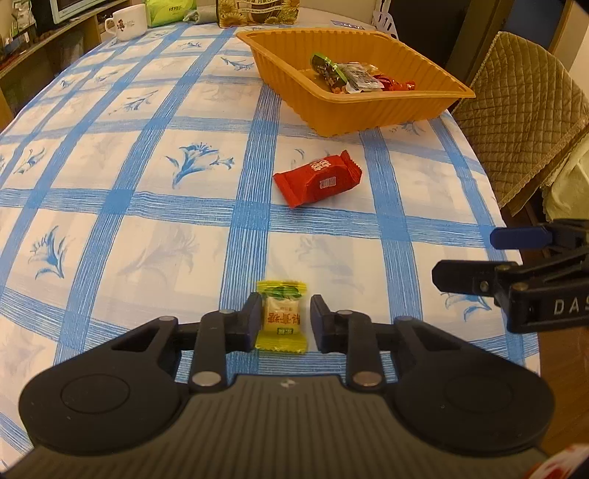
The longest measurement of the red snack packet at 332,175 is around 6.6 centimeters.
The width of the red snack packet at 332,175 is 3.1 centimeters.
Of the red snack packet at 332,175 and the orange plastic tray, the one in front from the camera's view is the red snack packet.
